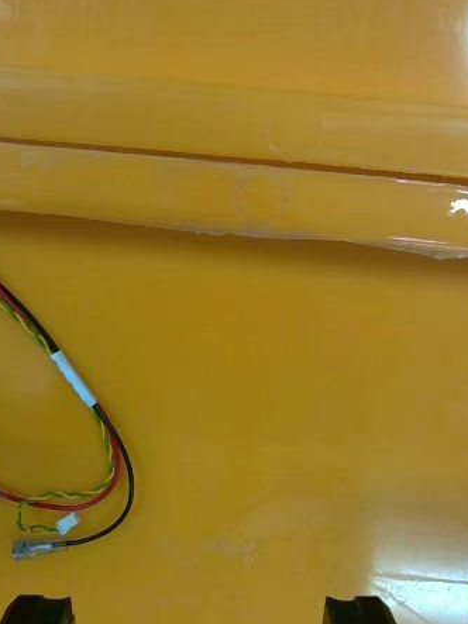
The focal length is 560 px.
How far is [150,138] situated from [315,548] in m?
0.176

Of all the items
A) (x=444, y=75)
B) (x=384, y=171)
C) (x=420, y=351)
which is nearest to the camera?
(x=384, y=171)

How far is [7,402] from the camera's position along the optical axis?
0.681ft

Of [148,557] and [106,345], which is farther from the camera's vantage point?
[148,557]

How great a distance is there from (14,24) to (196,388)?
0.137 meters

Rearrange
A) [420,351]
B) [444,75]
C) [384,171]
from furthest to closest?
[420,351] > [444,75] > [384,171]

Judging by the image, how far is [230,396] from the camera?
0.686ft

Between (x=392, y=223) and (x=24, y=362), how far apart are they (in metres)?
0.141

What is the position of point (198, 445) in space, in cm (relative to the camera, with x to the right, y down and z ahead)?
(-1.4, 5.2, 21.3)

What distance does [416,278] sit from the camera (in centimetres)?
20.1

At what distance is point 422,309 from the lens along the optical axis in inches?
7.99

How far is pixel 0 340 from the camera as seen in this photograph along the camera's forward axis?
7.95 inches

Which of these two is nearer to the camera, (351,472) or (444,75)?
(444,75)

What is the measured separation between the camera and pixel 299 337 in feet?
0.671

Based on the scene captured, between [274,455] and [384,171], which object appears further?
[274,455]

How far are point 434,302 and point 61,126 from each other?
14.0 cm

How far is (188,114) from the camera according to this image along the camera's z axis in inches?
4.92

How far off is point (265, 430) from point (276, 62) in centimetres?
12.9

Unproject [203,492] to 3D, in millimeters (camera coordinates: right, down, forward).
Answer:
(-12, 72, 218)

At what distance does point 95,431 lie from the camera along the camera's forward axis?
0.693 ft

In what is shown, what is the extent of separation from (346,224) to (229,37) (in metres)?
0.088

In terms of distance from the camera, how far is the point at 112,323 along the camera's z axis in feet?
0.662

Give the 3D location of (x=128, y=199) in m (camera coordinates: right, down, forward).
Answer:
(-0.024, -0.026, 0.129)
